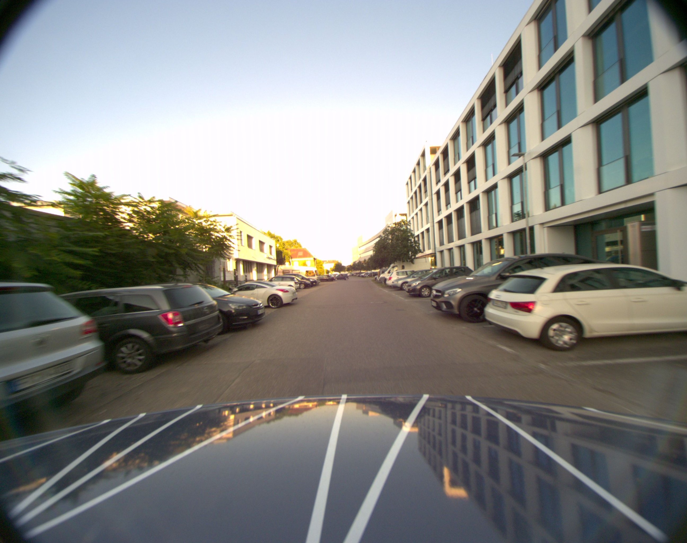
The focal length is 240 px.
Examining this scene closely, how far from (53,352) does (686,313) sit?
8666 millimetres

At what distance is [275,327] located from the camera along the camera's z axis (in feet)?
25.2

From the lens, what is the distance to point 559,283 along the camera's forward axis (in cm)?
431

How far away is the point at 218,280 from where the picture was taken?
51.7 feet

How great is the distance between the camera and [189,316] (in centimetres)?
453

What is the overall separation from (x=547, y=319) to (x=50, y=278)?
32.6 feet

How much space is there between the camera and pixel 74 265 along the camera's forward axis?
18.0ft

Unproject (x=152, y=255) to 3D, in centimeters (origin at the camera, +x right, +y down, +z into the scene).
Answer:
(-668, -63, 835)

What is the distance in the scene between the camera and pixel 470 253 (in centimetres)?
2040

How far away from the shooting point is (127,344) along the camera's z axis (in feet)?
13.0

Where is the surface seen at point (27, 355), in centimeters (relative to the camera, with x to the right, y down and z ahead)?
(-303, 77, 231)

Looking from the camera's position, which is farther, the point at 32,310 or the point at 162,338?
the point at 162,338

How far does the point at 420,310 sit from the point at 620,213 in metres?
7.78

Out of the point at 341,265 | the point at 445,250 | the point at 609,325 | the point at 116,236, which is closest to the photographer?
the point at 609,325

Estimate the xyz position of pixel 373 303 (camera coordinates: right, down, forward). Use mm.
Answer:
(1445, 1524, 12387)

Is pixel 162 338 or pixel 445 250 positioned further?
pixel 445 250

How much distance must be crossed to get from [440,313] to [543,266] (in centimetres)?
373

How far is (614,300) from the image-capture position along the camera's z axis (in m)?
4.05

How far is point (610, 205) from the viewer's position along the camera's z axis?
8703 millimetres

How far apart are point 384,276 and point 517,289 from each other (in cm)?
2006

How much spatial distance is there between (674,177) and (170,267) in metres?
16.4

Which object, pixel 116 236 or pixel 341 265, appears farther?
pixel 341 265

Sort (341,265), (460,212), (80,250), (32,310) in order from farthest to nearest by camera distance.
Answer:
(341,265), (460,212), (80,250), (32,310)
